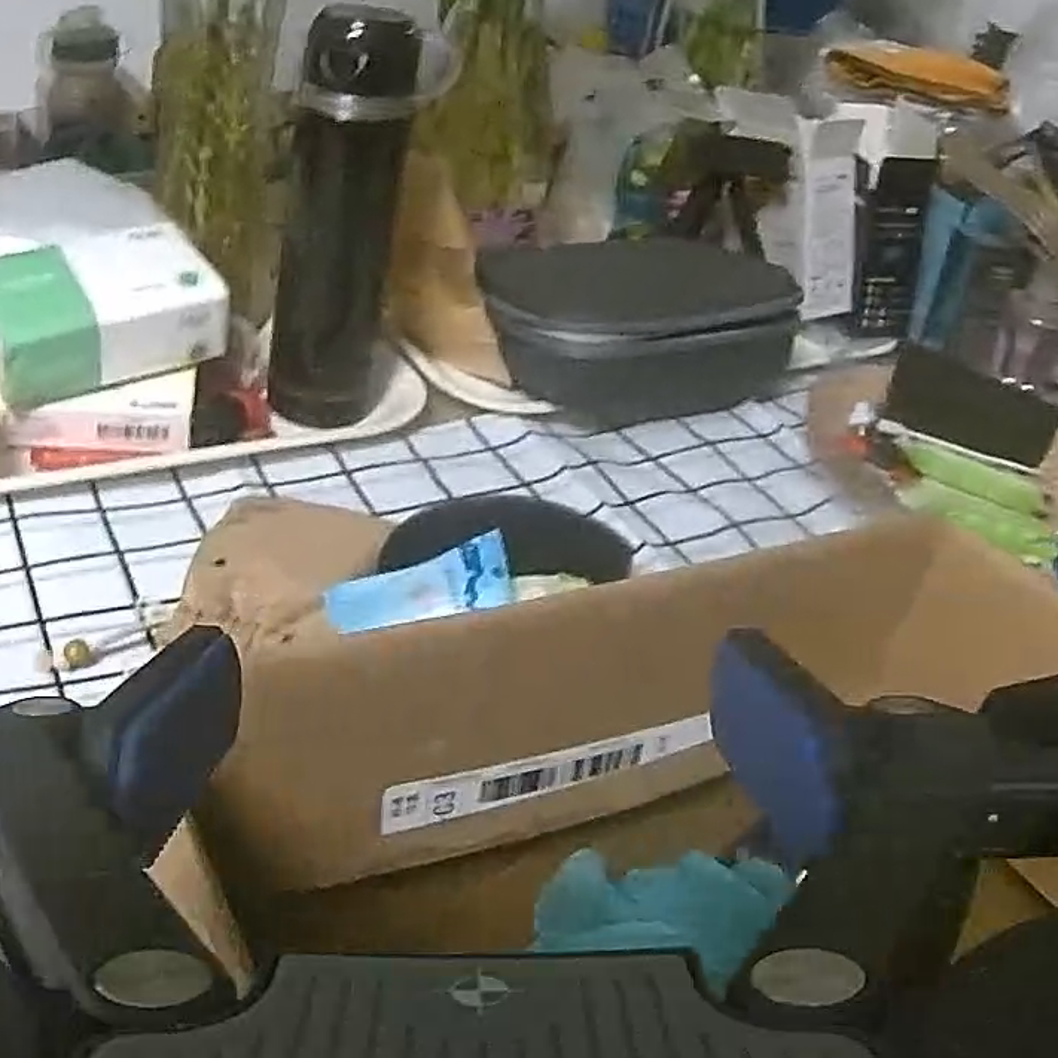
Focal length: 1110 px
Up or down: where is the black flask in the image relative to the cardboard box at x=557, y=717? Up
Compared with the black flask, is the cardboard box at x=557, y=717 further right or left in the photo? Right
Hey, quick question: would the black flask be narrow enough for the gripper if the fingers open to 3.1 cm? No
